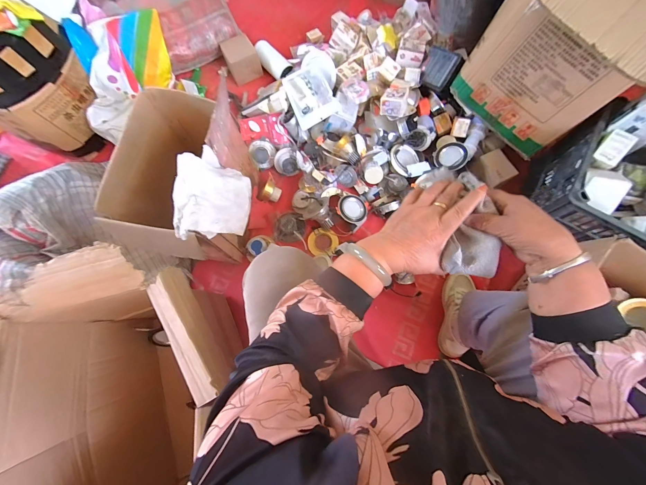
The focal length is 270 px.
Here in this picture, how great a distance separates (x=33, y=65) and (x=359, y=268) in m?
1.063

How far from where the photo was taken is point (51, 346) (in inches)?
20.24

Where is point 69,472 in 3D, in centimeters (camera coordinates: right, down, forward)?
(-47.2, 42.8, 50.5)

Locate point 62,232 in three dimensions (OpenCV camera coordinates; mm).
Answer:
(-746, -28, 776)

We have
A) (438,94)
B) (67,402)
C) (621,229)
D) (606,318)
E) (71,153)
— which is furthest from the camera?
(71,153)

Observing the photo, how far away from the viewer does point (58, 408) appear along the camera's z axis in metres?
0.512

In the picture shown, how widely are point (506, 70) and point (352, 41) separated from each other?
0.535 metres

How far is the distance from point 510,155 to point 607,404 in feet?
2.547

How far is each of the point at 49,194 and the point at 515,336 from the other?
1.126m

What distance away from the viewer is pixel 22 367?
45.8 centimetres

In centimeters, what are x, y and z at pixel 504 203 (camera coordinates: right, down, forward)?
(23.4, -5.0, 34.9)

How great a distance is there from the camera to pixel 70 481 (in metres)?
0.503

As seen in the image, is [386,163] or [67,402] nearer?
[67,402]

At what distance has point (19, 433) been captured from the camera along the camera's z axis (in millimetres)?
441

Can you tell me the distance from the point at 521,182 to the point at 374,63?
2.084 feet

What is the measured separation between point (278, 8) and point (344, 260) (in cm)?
151.9

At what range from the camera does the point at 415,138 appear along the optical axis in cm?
89.0

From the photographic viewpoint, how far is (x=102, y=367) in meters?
0.620

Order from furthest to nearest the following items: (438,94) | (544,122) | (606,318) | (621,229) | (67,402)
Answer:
(438,94) > (544,122) > (621,229) > (67,402) > (606,318)

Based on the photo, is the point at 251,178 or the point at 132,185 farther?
the point at 251,178

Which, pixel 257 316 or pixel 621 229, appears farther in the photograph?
pixel 621 229

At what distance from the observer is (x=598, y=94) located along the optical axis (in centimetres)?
64.1

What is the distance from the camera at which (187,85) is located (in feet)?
3.332
